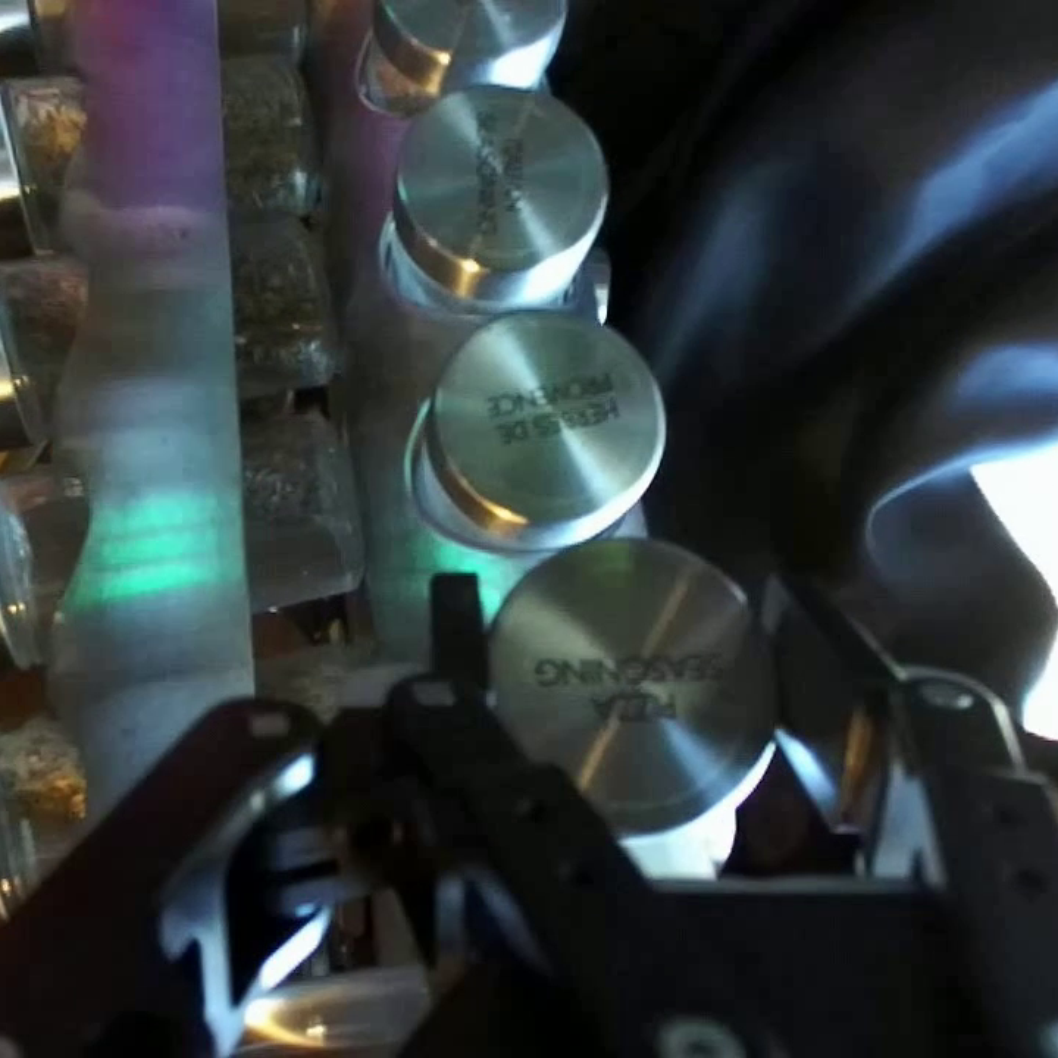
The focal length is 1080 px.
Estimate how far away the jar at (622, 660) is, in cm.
14.7
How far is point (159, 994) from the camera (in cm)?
8.4
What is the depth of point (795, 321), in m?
0.429
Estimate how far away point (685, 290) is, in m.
0.433
